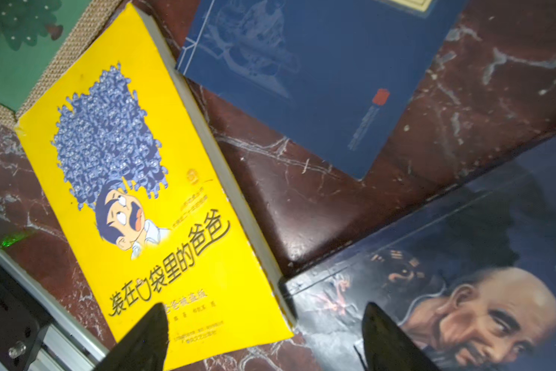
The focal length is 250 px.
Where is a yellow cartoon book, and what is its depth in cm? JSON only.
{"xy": [151, 192], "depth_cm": 17.2}
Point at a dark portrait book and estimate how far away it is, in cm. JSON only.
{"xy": [474, 301], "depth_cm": 13.0}
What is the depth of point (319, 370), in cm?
17.1
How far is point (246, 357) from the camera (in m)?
0.185
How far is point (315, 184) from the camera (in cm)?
15.8
